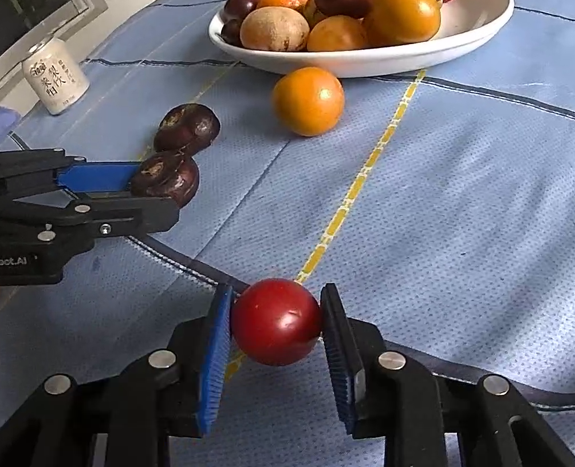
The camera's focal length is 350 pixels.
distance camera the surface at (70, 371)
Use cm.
14.4 centimeters
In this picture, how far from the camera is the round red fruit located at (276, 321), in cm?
10.6 centimeters
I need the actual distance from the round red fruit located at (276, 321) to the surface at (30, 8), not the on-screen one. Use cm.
154.3 centimeters
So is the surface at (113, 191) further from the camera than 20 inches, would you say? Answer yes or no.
No
